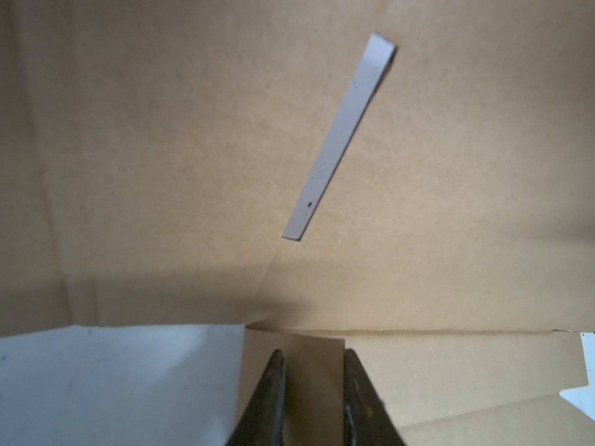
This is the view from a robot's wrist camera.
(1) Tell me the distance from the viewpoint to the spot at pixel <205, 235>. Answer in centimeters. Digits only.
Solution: 7.6
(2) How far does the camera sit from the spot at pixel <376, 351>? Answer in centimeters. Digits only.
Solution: 13.7
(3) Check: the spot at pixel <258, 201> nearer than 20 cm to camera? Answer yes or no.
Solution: Yes
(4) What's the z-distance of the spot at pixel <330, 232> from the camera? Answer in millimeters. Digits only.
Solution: 85
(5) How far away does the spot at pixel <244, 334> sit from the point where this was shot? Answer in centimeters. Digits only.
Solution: 11.1
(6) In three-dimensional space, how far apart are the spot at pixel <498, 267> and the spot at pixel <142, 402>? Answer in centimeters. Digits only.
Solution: 16.6
